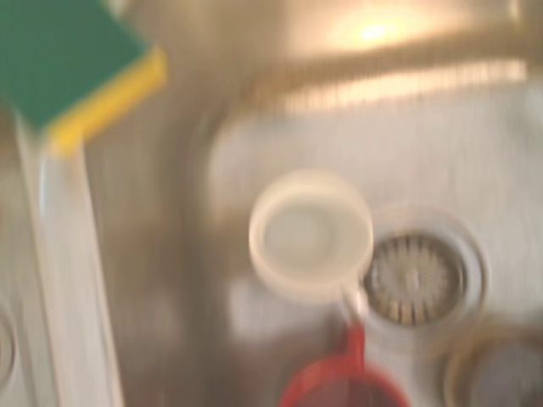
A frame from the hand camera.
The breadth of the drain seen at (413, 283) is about 7.9 cm.
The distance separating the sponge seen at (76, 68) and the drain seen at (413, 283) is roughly 31.8 cm.
